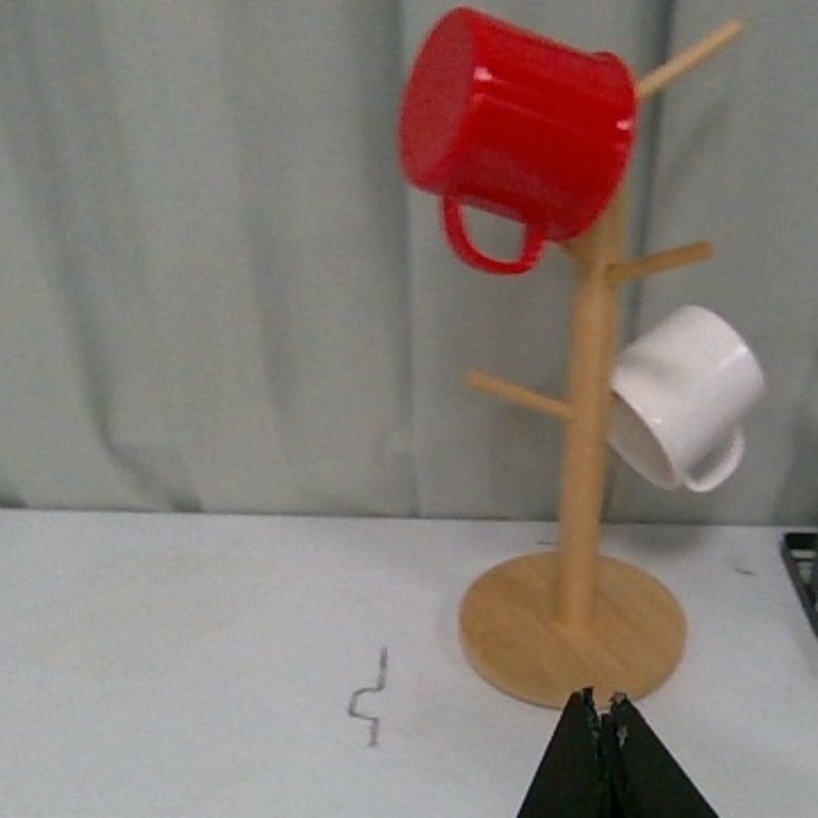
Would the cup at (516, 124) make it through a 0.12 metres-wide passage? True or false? True
